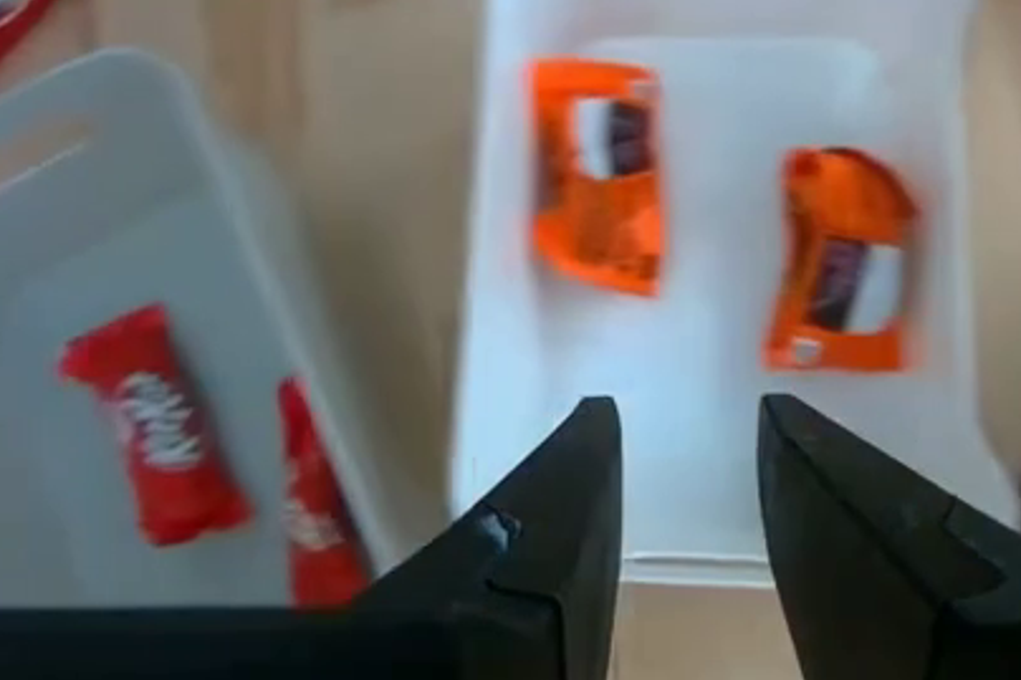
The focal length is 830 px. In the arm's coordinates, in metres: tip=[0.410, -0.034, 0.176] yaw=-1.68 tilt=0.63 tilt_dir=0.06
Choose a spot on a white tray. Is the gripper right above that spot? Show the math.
White tray: at (799, 41)
Going straight down, the gripper lands at: (724, 493)
Offset right in the picture ≈ 0.032 m
Offset up in the picture ≈ 0.161 m
Picture right, in the arm's axes = (cos(yaw), sin(yaw)) = (cos(-1.68), sin(-1.68)) = (-0.109, -0.994)
Picture up, in the arm's axes = (-sin(yaw), cos(yaw)) = (0.994, -0.109)
Move = offset right × picture right + offset up × picture up = 0.032 × (-0.109, -0.994) + 0.161 × (0.994, -0.109) = (0.157, -0.049) m
New position = tip + move = (0.410, -0.034) + (0.157, -0.049) = (0.567, -0.083) m
Distance to move = √(0.157² + (-0.049)²) = 0.164 m
Lined up (within 0.02 m)? 0.164 ≥ 0.02, so no
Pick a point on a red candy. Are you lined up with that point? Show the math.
Red candy: at (120, 357)
Going straight down, the gripper lands at: (724, 493)
Offset right in the picture ≈ -0.208 m
Offset up in the picture ≈ 0.045 m
Picture right, in the arm's axes = (cos(yaw), sin(yaw)) = (cos(-1.68), sin(-1.68)) = (-0.109, -0.994)
Picture up, in the arm's axes = (-sin(yaw), cos(yaw)) = (0.994, -0.109)
Move = offset right × picture right + offset up × picture up = -0.208 × (-0.109, -0.994) + 0.045 × (0.994, -0.109) = (0.067, 0.202) m
New position = tip + move = (0.410, -0.034) + (0.067, 0.202) = (0.477, 0.168) m
Distance to move = √(0.067² + 0.202²) = 0.213 m
Lined up (within 0.02 m)? 0.213 ≥ 0.02, so no
